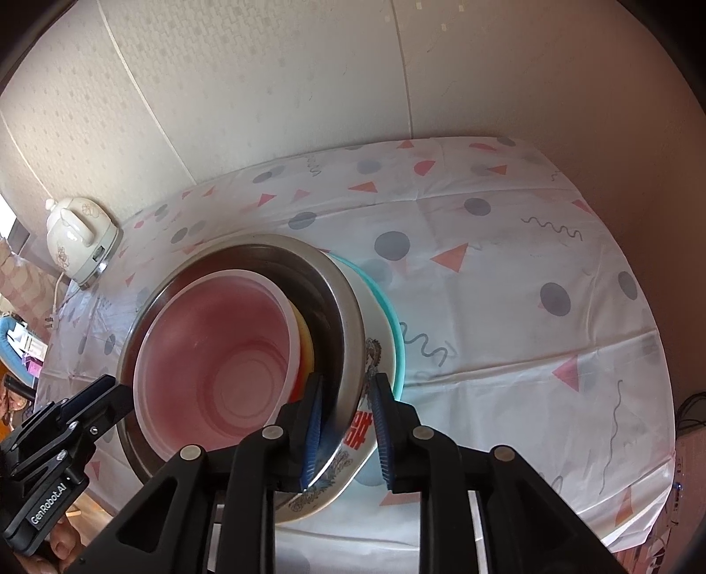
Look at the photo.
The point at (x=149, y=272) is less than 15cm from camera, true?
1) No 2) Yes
1)
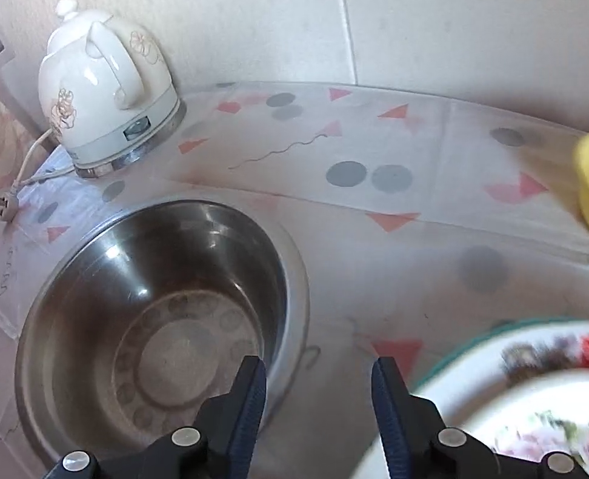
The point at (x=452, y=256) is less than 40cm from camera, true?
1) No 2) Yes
2)
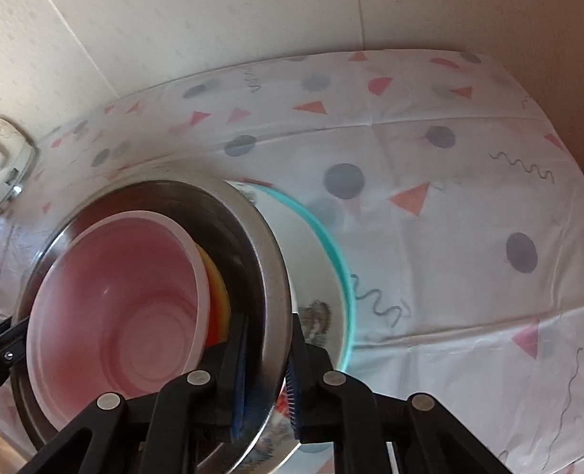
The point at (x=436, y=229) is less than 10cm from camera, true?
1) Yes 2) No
2)
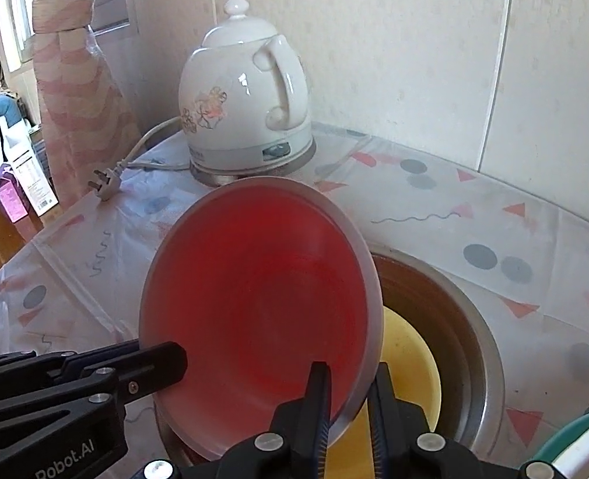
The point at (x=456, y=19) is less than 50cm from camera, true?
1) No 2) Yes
2)
